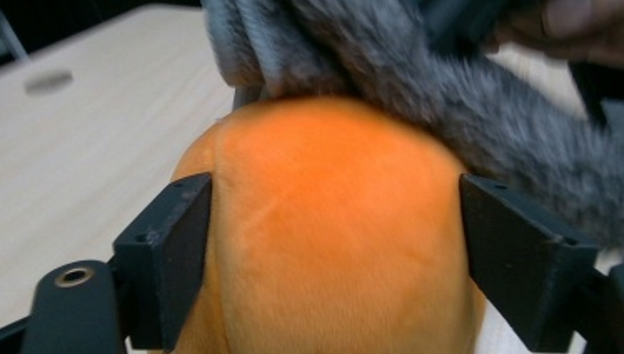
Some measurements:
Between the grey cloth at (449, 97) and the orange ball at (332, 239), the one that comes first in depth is the orange ball.
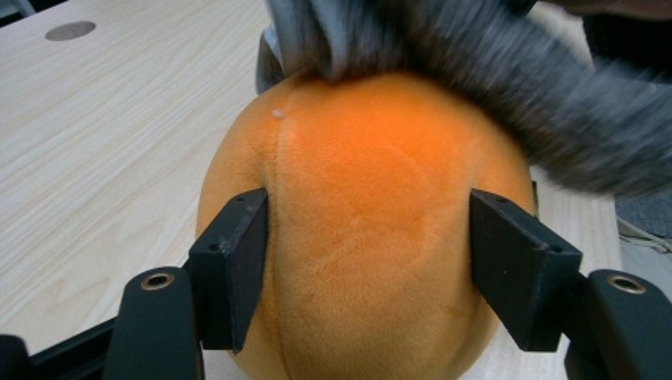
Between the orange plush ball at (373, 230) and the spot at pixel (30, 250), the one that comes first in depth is the orange plush ball at (373, 230).
